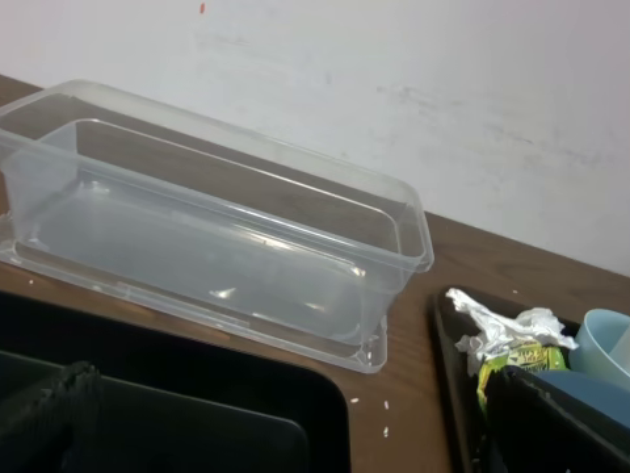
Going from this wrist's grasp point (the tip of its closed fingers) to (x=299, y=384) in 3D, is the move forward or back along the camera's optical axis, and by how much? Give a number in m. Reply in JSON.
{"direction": "forward", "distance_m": 0.164}

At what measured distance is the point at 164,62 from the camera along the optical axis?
55.3 cm

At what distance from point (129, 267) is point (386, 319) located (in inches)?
8.79

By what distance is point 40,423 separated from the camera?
7.4cm

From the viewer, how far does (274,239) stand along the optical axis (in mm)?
289

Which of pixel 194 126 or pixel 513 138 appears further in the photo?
pixel 513 138

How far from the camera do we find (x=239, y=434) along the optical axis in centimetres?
25.3

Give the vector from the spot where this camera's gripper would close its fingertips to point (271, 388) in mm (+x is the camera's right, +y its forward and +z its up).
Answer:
(-22, 166, -59)

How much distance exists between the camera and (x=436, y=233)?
0.588 meters

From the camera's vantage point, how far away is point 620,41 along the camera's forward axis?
0.518 meters

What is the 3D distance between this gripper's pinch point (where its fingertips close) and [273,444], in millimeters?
184

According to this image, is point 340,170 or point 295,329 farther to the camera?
point 340,170

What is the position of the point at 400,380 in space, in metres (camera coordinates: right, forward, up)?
(0.067, 0.336, -0.113)

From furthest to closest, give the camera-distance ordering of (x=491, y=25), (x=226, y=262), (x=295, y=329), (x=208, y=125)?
(x=491, y=25)
(x=208, y=125)
(x=295, y=329)
(x=226, y=262)

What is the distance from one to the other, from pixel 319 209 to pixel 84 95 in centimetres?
23.2

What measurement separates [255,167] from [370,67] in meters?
0.248

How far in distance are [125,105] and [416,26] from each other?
35.4 cm

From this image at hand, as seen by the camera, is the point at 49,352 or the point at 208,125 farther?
the point at 208,125

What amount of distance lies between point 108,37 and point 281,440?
0.538 metres

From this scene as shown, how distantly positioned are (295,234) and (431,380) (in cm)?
17.2

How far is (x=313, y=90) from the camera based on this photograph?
0.561 m

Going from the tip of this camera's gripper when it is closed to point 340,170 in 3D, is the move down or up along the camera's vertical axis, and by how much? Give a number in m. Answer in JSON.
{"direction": "up", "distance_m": 0.093}

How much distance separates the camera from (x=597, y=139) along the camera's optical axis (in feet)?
1.886

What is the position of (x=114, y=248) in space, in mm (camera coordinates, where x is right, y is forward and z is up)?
(-150, 312, -9)

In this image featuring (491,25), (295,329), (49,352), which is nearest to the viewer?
(49,352)

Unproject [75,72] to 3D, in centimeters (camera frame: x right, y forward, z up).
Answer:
(-32.8, 56.5, 22.3)

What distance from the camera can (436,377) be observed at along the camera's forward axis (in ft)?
1.147
